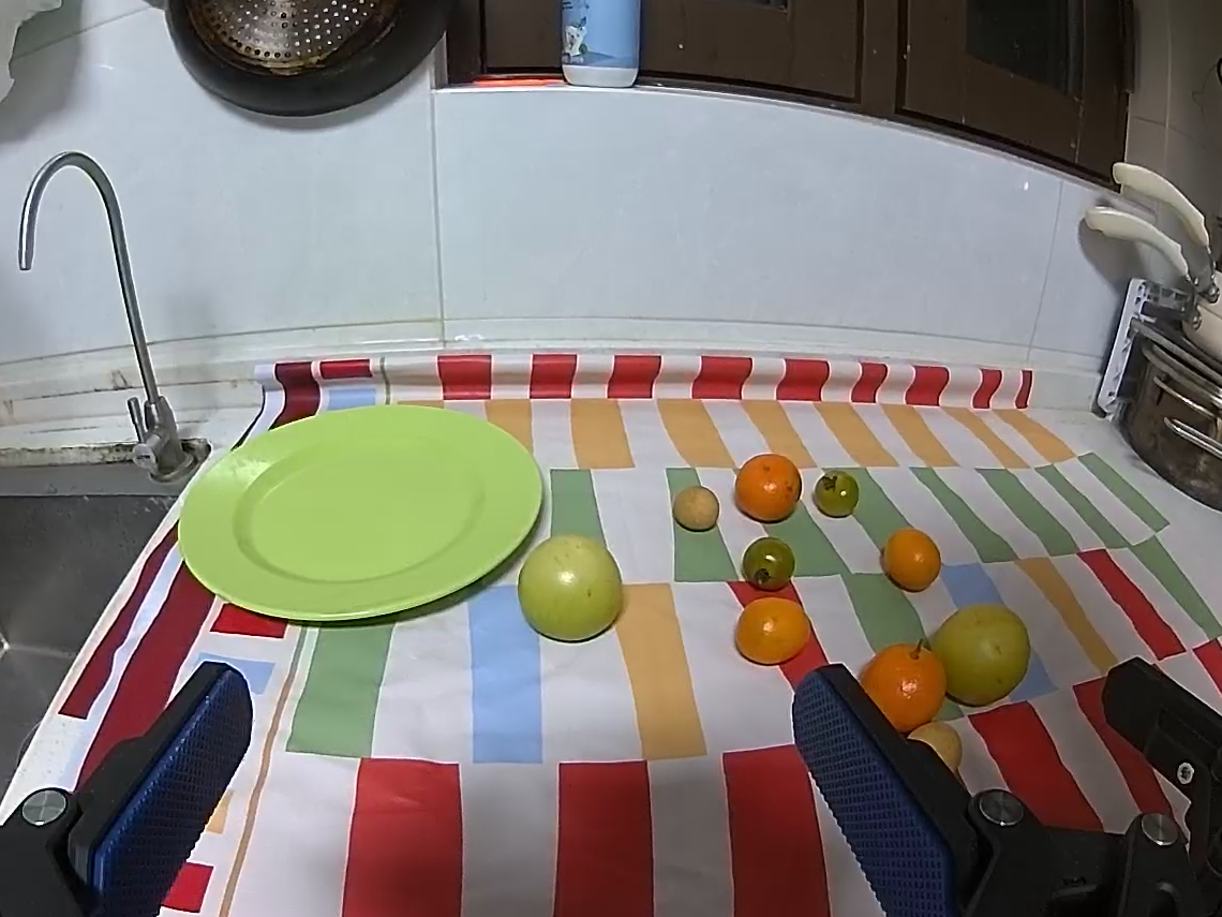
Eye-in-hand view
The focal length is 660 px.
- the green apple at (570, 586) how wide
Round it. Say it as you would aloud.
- Five centimetres
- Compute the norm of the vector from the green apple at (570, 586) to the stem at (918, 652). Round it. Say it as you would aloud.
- Sixteen centimetres
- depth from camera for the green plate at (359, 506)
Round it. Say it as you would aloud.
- Forty centimetres
